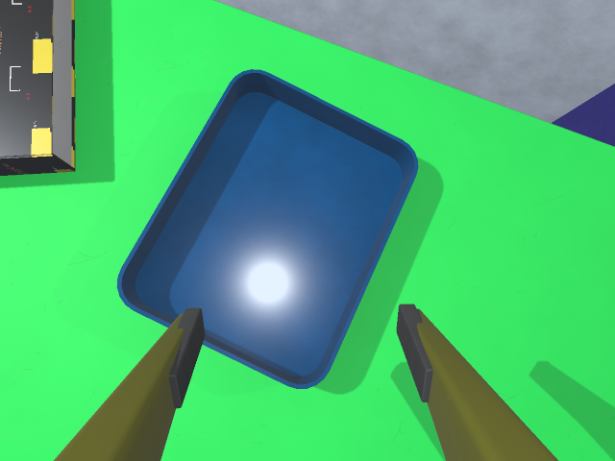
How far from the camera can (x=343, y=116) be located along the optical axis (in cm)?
27.7

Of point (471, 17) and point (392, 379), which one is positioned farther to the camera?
point (471, 17)

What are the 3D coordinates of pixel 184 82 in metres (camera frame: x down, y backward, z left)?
(-0.110, -0.296, 0.092)

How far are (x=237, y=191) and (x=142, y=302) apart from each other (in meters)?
0.10

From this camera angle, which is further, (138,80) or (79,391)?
(138,80)

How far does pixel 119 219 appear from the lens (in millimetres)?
274

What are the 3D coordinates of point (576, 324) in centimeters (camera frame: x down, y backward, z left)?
(6.9, -29.5, -19.8)

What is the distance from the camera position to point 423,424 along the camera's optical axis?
0.889ft

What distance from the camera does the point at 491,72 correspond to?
792 millimetres

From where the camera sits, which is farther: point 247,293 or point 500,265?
point 500,265

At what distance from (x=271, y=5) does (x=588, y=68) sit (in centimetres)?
60.5

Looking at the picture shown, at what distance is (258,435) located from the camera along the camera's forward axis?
259 millimetres

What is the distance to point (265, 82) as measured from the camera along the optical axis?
0.923 ft

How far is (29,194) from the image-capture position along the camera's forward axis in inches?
10.65

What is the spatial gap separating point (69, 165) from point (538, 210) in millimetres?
342

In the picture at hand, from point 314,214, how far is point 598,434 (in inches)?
9.99

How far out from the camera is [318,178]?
0.29 meters

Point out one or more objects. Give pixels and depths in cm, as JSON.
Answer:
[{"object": "tray", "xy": [272, 228], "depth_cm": 28.1}]
